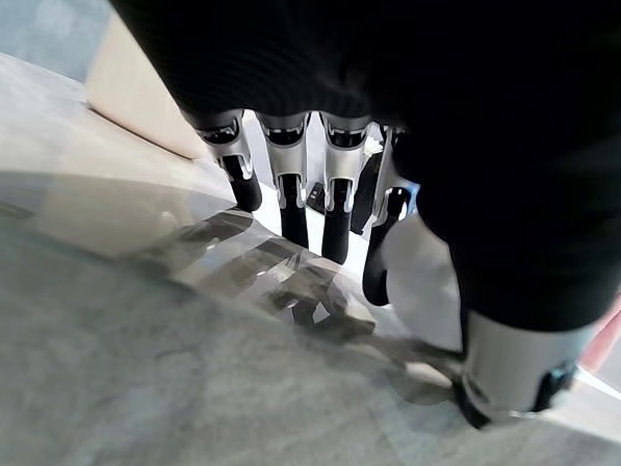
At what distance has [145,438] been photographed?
0.219 ft

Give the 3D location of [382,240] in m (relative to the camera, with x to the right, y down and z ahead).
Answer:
(0.025, 0.003, 0.113)

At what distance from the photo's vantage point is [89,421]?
2.49 inches

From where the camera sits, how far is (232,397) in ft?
0.23

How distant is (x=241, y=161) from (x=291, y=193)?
1.15 inches

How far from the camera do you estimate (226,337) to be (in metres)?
0.07

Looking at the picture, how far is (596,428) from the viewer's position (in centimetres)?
11.9

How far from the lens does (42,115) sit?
133 mm

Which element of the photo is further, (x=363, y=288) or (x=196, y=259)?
(x=363, y=288)

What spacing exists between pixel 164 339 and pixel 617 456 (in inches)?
6.94

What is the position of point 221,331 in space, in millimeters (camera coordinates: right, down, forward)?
(-18, 20, 65)

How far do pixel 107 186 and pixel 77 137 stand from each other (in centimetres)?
5.8

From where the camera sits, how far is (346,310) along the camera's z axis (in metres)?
0.09

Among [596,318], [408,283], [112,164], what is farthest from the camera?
[112,164]

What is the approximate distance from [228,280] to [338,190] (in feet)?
0.32

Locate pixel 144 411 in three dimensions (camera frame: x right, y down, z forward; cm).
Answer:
(-3.4, 3.6, 6.5)

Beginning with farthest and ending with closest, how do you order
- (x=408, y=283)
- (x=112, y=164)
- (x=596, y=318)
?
1. (x=112, y=164)
2. (x=408, y=283)
3. (x=596, y=318)

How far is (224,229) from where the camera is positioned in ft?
0.36

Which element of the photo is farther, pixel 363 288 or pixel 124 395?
pixel 363 288

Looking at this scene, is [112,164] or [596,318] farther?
[112,164]

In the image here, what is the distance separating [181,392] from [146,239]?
3.2 cm

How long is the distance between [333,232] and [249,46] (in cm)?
11.1

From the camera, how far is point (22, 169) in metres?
0.07
